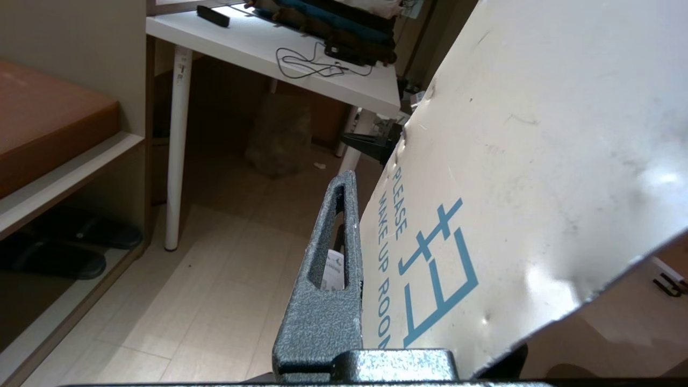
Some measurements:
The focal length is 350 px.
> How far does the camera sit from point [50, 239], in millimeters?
920
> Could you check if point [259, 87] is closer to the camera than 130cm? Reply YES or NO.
NO.
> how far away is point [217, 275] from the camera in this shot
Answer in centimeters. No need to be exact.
114
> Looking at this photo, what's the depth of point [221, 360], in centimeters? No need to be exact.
93
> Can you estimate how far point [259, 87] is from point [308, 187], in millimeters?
614
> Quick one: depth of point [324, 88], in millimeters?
804
